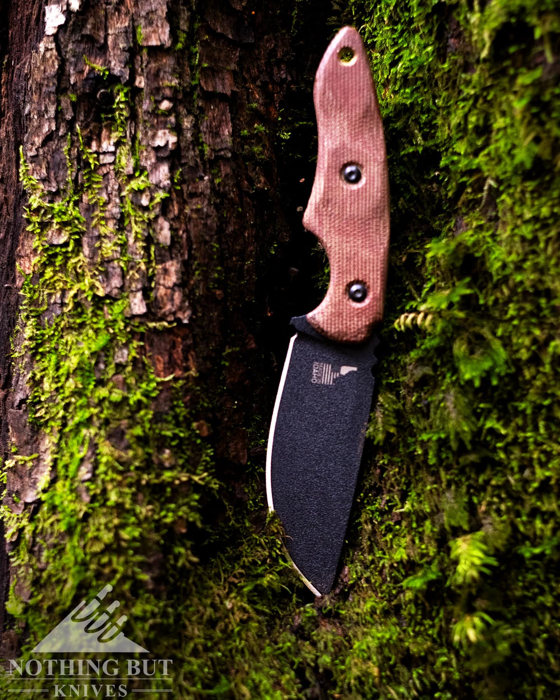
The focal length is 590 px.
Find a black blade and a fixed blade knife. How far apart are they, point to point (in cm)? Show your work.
Black blade: pixel (317, 447), depth: about 19.3 cm
Fixed blade knife: pixel (333, 325), depth: about 19.3 cm
Gap in the image plane: about 4.0 cm
Depth gap = 19.3 - 19.3 = 0.0 cm
Straight-line distance = sqrt(gap in the image plane^2 + depth gap^2) = sqrt(4.0^2 + 0.0^2) = 4.0 cm
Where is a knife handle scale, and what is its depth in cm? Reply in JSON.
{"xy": [350, 200], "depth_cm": 19.2}
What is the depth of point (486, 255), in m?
0.17
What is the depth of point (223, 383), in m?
0.20
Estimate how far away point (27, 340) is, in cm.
19.4
